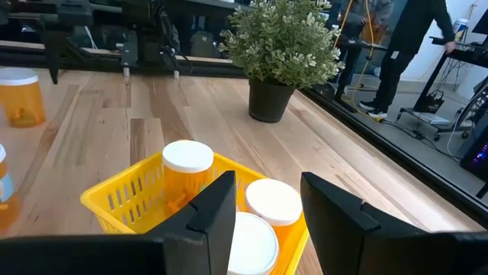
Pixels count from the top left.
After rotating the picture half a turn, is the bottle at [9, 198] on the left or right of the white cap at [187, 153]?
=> Right.
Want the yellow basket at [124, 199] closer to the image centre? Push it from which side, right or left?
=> Left.
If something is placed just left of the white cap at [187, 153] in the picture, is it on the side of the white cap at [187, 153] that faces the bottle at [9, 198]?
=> Yes.
